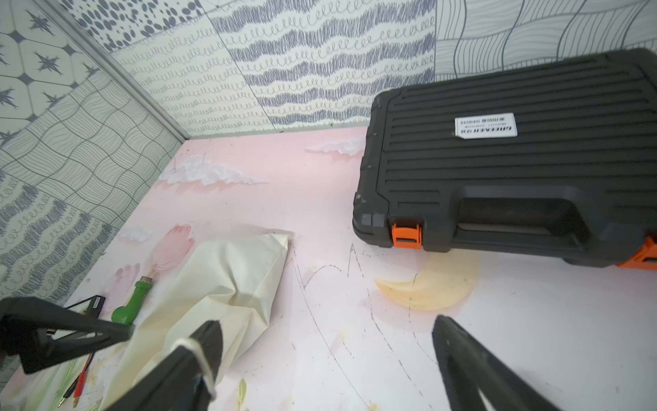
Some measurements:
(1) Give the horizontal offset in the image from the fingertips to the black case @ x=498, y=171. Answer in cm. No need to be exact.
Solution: 21 right
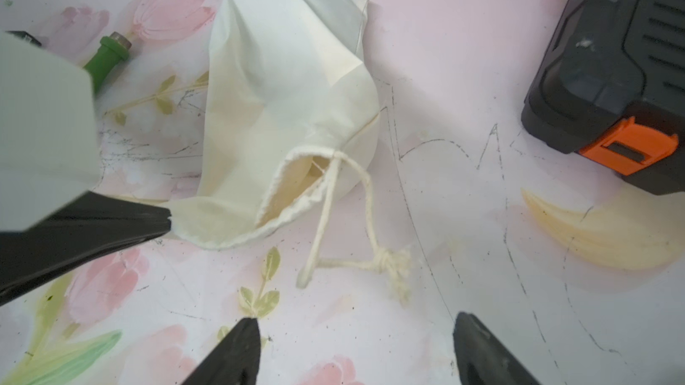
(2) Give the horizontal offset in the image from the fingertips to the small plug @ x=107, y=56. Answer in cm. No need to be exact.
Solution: 29 left
